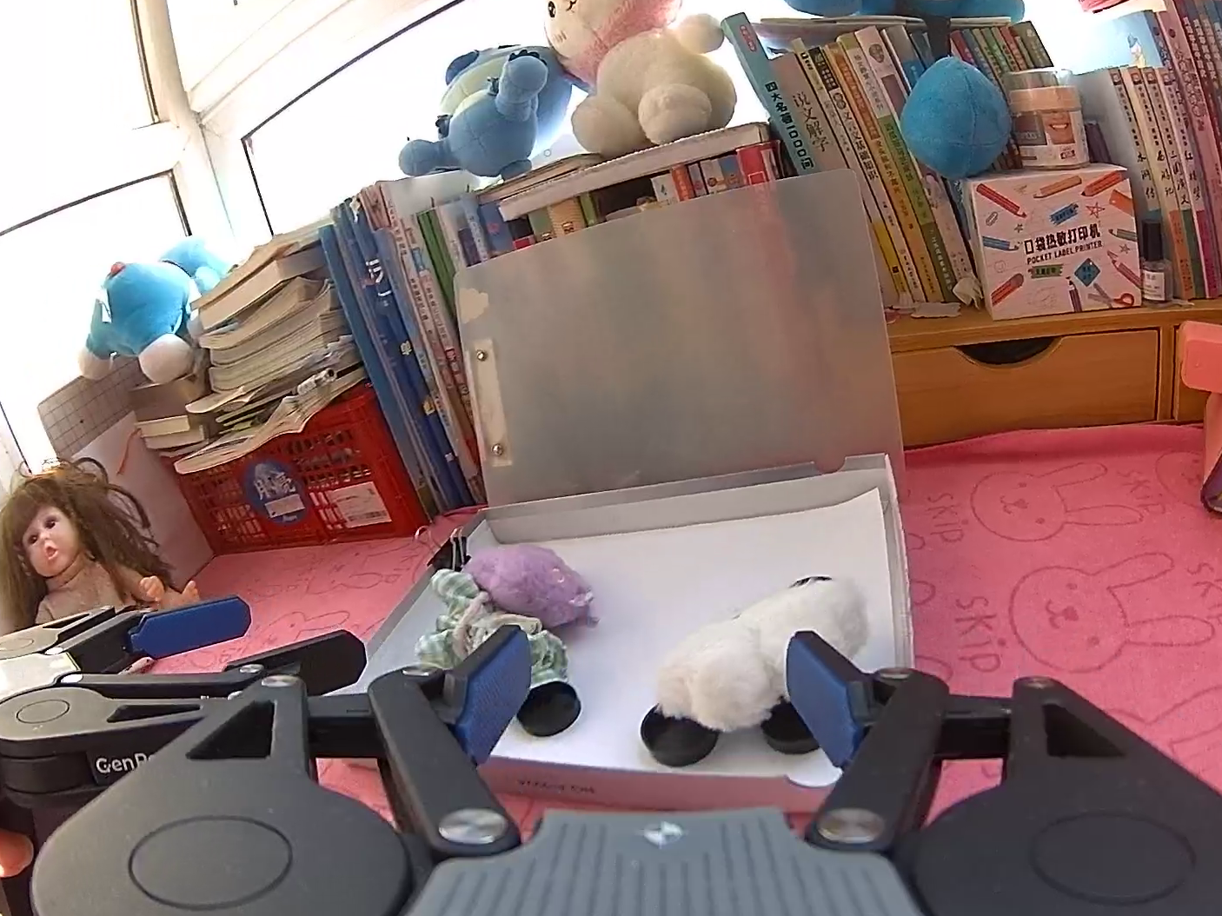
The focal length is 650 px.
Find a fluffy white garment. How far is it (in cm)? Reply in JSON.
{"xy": [727, 674], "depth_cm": 24.3}
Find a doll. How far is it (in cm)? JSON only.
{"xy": [109, 560], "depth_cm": 45.0}
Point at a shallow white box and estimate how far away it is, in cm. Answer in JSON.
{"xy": [679, 556], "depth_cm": 40.3}
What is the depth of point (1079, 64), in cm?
32.0
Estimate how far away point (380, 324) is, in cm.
48.1
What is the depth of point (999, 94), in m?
0.317
